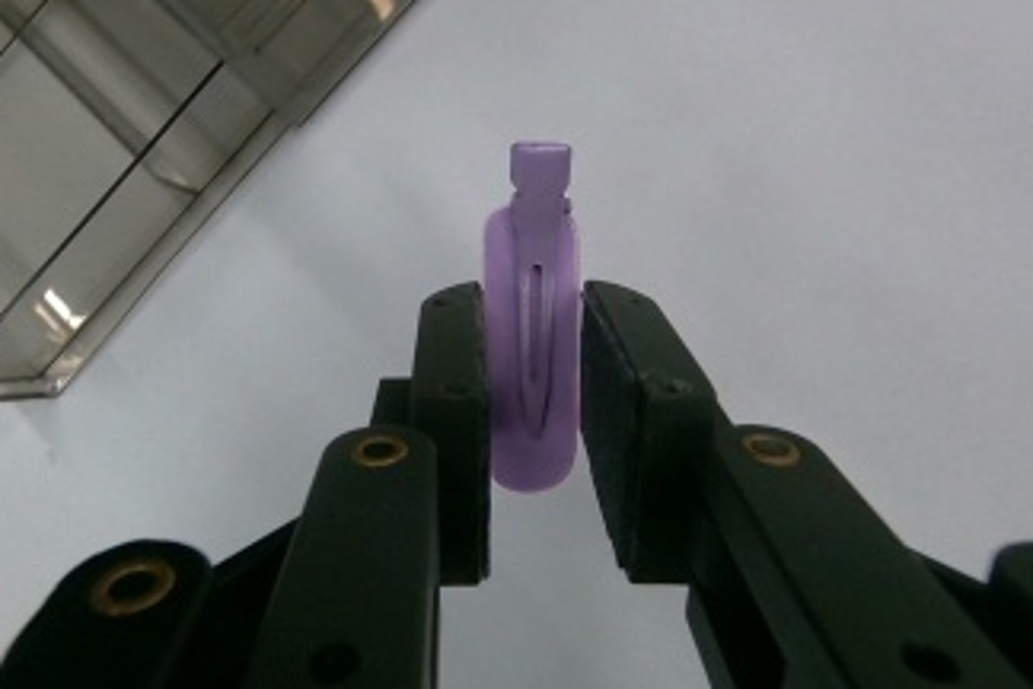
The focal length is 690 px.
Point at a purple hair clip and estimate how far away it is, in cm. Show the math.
Pixel: (530, 349)
Endpoints: (530, 145), (530, 492)
Size in the image = 492 - 145 = 347 px
True size ≈ 5.1 cm
Depth = focal length × true size / size in the image = 690 × 5.1 / 347 = 10.1 cm
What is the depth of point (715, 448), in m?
0.074
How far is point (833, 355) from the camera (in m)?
0.155
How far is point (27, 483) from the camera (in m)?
0.177
